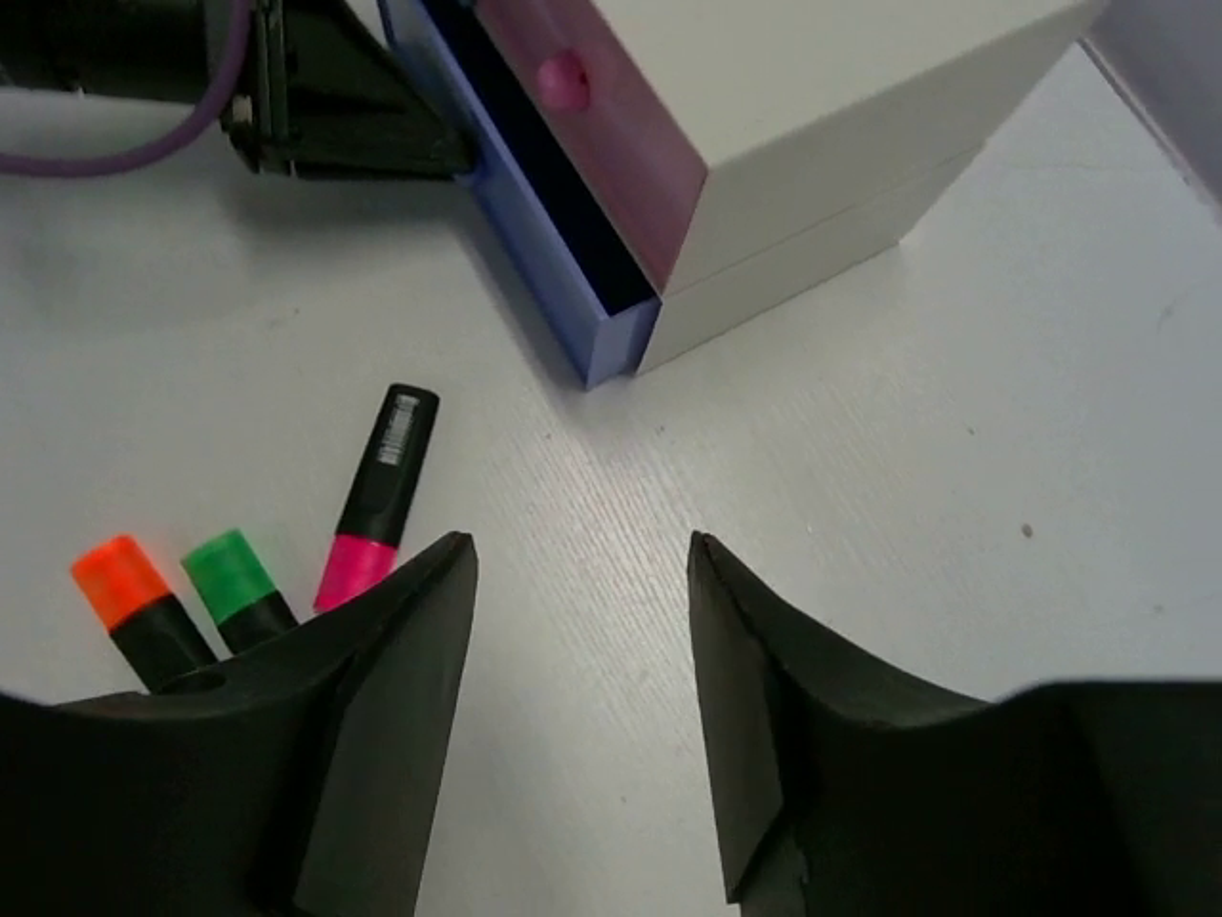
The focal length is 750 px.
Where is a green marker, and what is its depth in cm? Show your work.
Pixel: (249, 610)
Opposite edges: (206, 609), (268, 575)
Size in the image = √((268 - 206)² + (609 - 575)²) = 71 px
True size ≈ 2.7 cm
Depth = focal length · true size / size in the image = 750 · 2.7 / 71 = 28.5 cm
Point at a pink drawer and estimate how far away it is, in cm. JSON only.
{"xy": [625, 144], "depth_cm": 25.0}
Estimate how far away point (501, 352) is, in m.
0.36
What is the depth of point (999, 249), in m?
0.41
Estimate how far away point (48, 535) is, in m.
0.31
